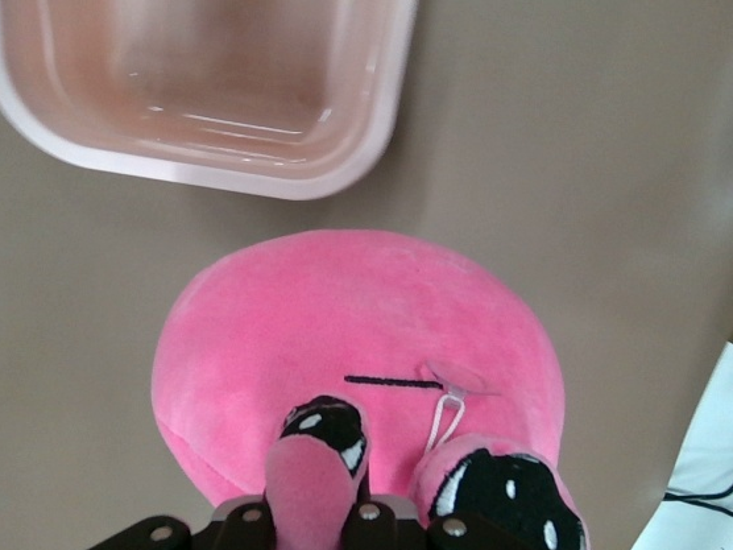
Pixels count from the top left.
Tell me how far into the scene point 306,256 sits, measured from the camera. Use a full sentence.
Seen from the camera, point 306,256 lies at a depth of 9.1 in.
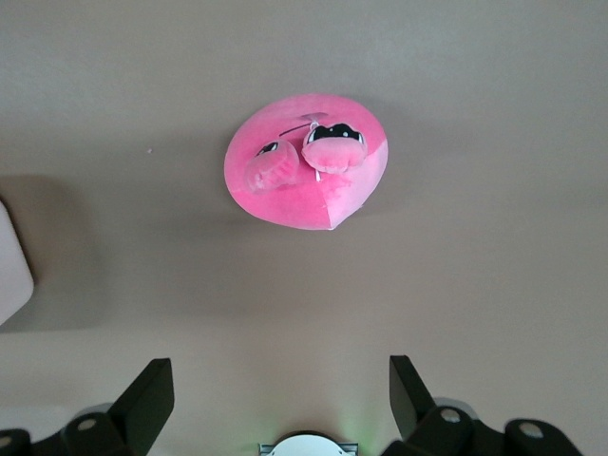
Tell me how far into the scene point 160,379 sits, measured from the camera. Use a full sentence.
Seen from the camera, point 160,379 lies at a depth of 5.3 in.
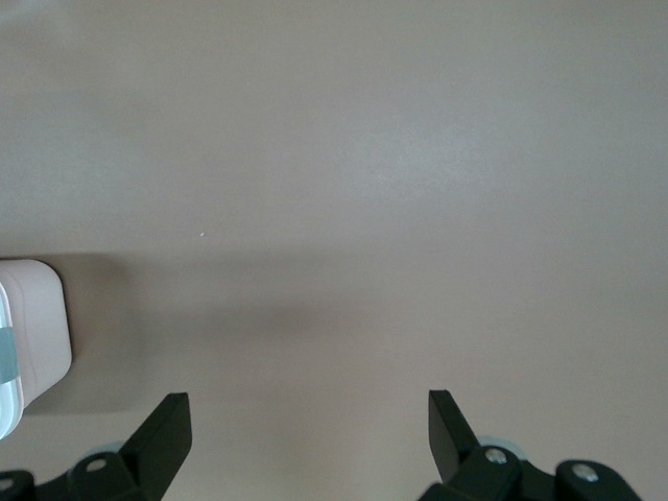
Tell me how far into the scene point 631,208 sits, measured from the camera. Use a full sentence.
Seen from the camera, point 631,208 lies at a depth of 22.4 in.
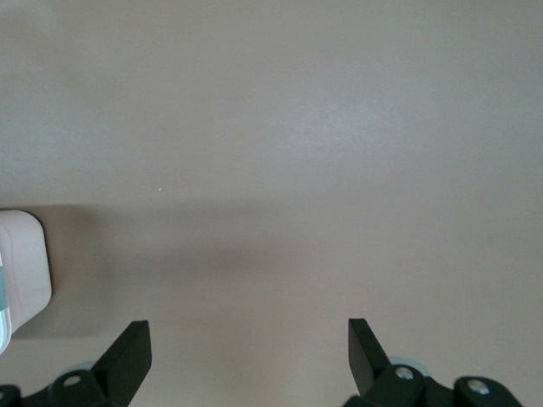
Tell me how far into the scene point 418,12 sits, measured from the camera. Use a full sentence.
Seen from the camera, point 418,12 lies at a depth of 21.3 in.
